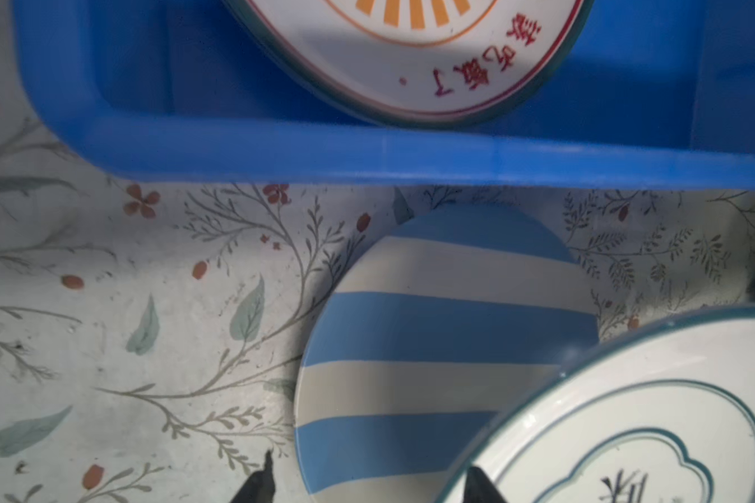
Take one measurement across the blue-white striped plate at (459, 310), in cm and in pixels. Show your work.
True size ≈ 18.9 cm
Edge pixels: (309, 491), (544, 226)
Size in the image = √((544 - 309)² + (491 - 226)²) = 354 px
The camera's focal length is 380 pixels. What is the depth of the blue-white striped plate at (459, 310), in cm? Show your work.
Depth = focal length × true size / size in the image = 380 × 18.9 / 354 = 20.3 cm
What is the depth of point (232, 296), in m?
0.182
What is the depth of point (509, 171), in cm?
10.8
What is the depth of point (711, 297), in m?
0.310
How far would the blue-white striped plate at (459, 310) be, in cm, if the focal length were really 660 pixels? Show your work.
Depth = focal length × true size / size in the image = 660 × 18.9 / 354 = 35.2 cm
